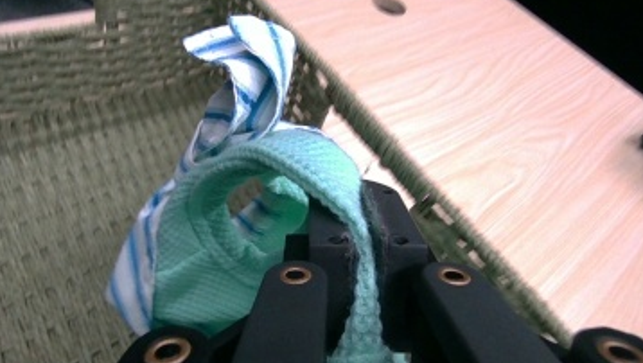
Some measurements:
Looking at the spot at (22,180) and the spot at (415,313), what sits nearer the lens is the spot at (415,313).
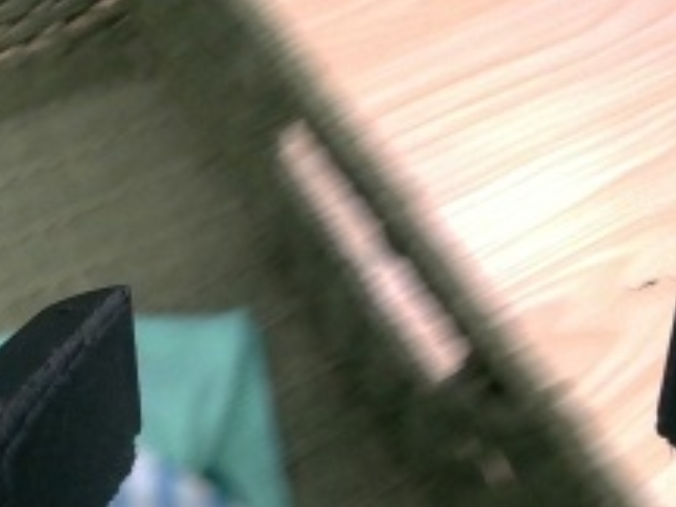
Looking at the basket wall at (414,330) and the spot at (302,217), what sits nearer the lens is the basket wall at (414,330).
